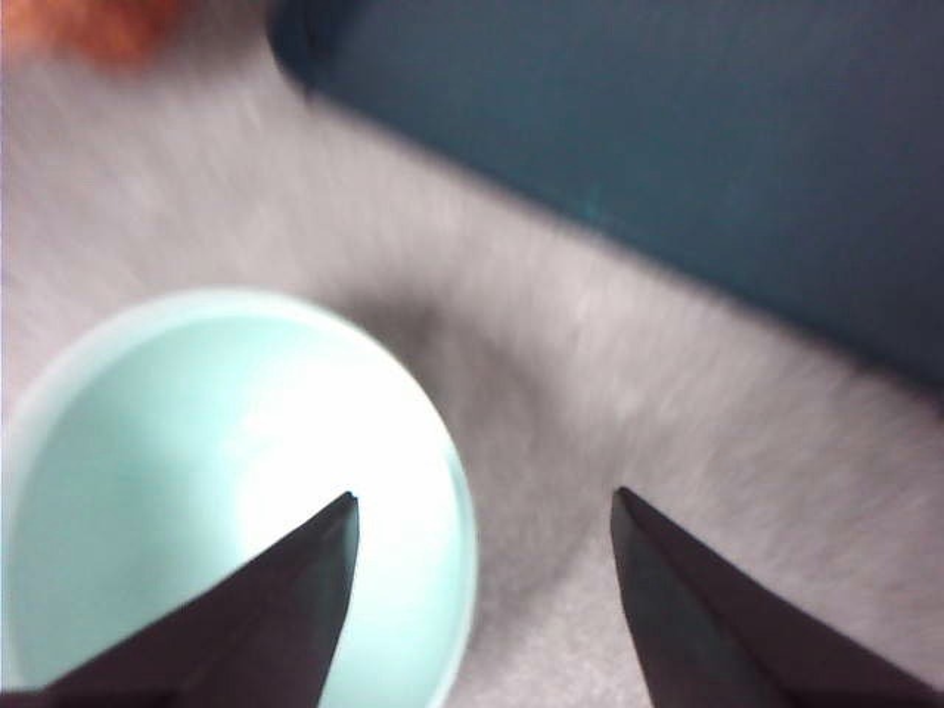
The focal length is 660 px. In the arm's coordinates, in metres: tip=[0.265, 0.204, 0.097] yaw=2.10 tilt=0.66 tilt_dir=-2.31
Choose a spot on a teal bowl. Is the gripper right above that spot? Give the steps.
Teal bowl: pixel (211, 416)
Spot straight below the gripper: (542, 517)
Offset right in the image ≈ -0.091 m
Offset up in the image ≈ 0.027 m
Image right, in the arm's axes = (cos(yaw), sin(yaw)) = (cos(2.10), sin(2.10)) = (-0.505, 0.863)
Image up, in the arm's axes = (-sin(yaw), cos(yaw)) = (-0.863, -0.505)
Move = offset right × image right + offset up × image up = -0.091 × (-0.505, 0.863) + 0.027 × (-0.863, -0.505) = (0.023, -0.092) m
New position = tip + move = (0.265, 0.204) + (0.023, -0.092) = (0.288, 0.112) m
Length of the move = √(0.023² + (-0.092)²) = 0.095 m
Lined up (within 0.02 m)? 0.095 ≥ 0.02, so no
